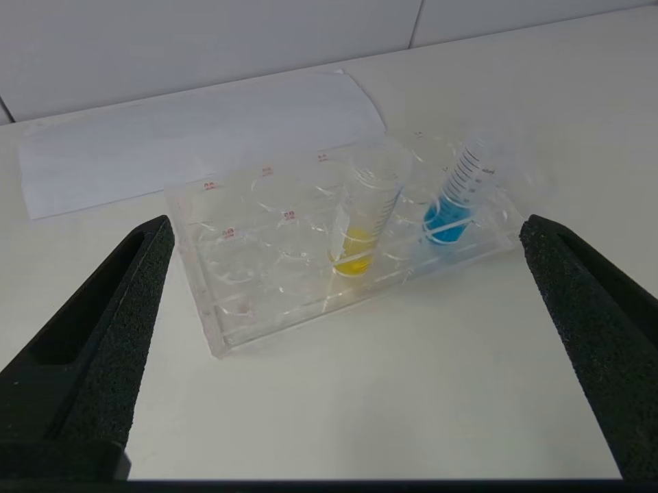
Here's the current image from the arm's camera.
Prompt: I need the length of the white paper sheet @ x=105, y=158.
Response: 30.9 cm, roughly.

